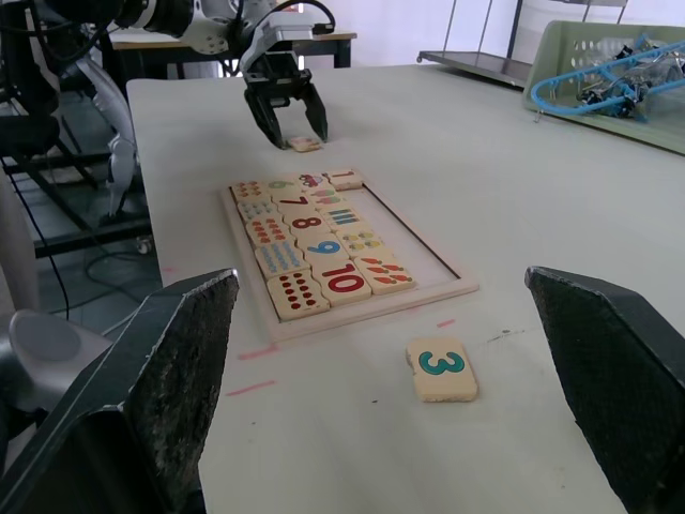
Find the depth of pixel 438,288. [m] 0.249
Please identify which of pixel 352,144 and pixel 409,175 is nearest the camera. pixel 409,175
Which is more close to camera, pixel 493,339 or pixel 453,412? pixel 453,412
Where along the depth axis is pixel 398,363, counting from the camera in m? 0.203
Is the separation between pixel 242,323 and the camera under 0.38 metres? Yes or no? Yes.
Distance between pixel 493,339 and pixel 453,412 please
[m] 0.054
